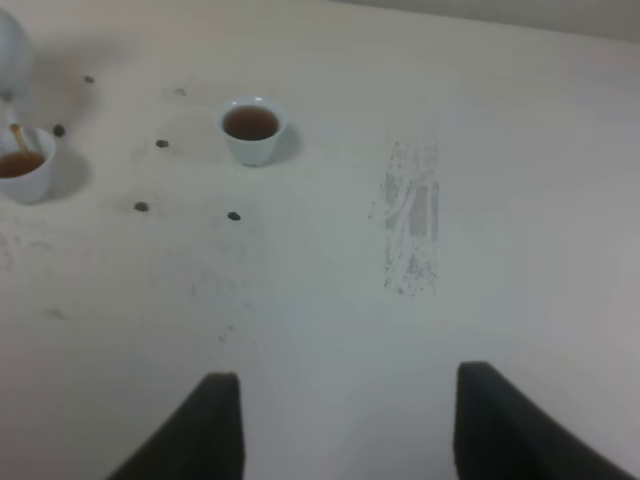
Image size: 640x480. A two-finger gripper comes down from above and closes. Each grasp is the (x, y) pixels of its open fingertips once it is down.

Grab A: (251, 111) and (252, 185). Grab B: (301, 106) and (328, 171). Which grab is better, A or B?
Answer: A

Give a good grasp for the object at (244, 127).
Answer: [[205, 149], [301, 144]]

